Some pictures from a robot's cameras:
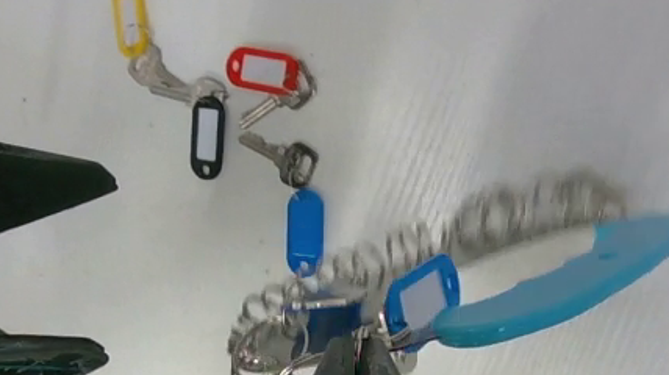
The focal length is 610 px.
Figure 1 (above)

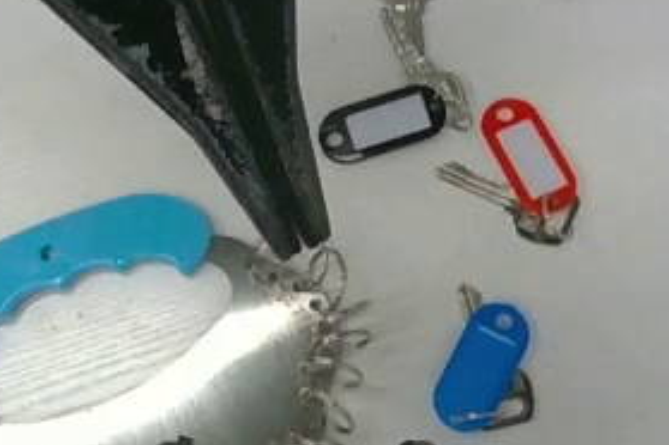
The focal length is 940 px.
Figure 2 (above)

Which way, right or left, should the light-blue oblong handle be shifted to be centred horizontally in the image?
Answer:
right
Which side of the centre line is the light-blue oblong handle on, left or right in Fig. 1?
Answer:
right
